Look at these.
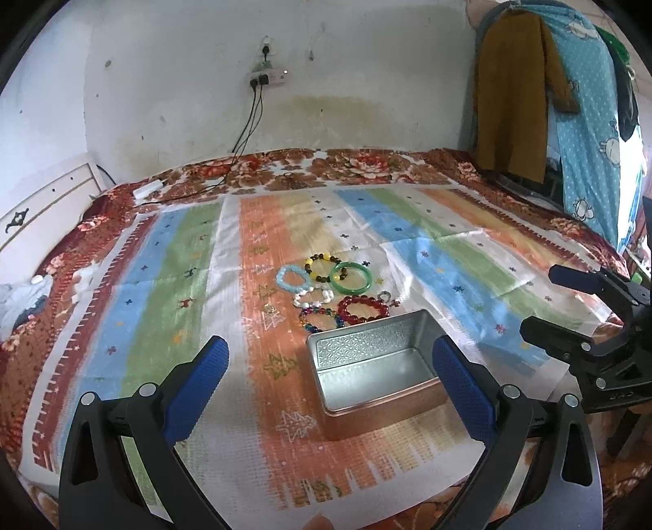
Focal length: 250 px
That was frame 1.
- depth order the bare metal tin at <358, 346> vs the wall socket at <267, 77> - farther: the wall socket
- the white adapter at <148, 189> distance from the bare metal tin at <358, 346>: 106.6 centimetres
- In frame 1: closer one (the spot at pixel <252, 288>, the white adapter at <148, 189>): the spot at pixel <252, 288>
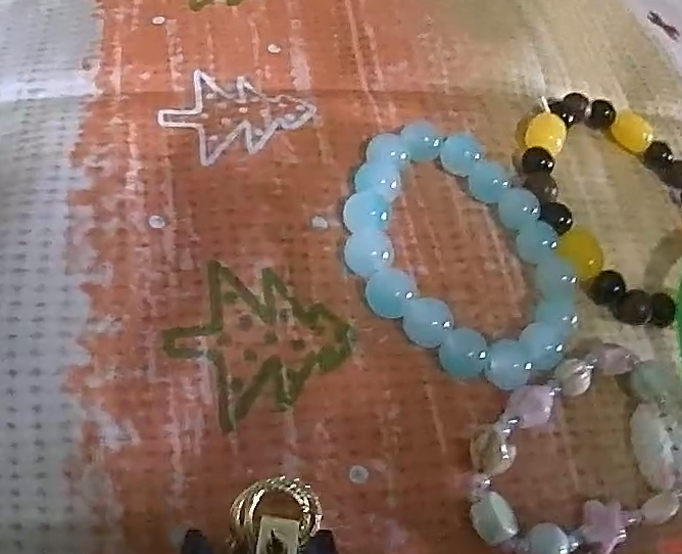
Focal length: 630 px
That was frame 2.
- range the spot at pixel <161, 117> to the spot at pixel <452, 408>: 10.5 centimetres
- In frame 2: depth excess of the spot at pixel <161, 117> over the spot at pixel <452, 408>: 2.6 centimetres
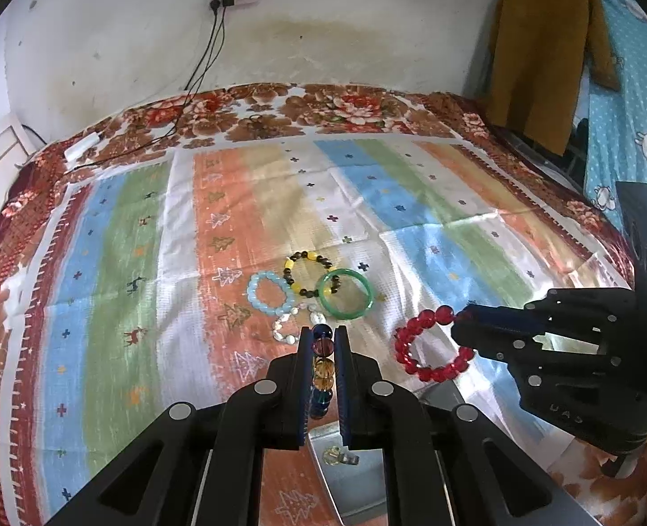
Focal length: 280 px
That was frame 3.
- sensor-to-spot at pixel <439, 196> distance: 56.9 centimetres
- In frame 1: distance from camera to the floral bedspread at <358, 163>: 102.8 centimetres
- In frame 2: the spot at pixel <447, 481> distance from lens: 12.6 centimetres
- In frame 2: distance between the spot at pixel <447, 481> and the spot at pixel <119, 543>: 6.8 centimetres
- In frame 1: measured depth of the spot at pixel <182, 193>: 81.4 centimetres
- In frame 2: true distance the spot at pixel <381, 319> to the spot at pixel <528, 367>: 3.7 centimetres
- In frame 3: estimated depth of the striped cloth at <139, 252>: 37.3 centimetres
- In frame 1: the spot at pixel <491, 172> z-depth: 101.8 centimetres
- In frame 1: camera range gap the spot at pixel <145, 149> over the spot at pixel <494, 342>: 54.0 centimetres
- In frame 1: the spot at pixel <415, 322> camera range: 27.3 centimetres
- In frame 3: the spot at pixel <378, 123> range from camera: 84.4 centimetres
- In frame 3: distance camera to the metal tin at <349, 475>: 20.3 centimetres
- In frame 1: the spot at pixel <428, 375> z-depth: 26.6 centimetres
